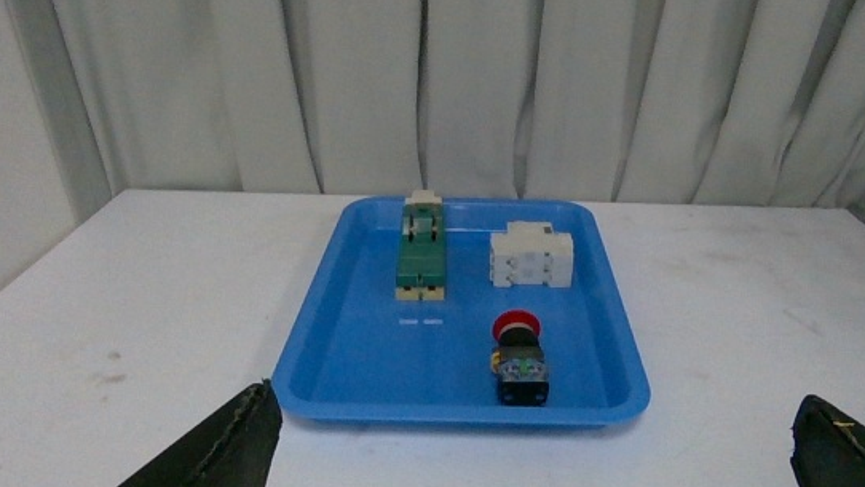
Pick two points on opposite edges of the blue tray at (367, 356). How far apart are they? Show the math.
Physical size ≈ 25.9 cm
Opposite edges: (302, 308), (624, 315)
Apparent size = √((624 - 302)² + (315 - 308)²) = 322 px
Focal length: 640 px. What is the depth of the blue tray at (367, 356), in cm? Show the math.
Distance from the camera = focal length × physical size / apparent size = 640 × 25.9 / 322 = 51.5 cm
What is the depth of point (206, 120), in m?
0.717
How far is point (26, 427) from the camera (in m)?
0.450
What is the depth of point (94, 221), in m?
0.714
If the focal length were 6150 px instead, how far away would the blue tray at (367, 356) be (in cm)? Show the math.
Distance from the camera = focal length × physical size / apparent size = 6150 × 25.9 / 322 = 494.7 cm
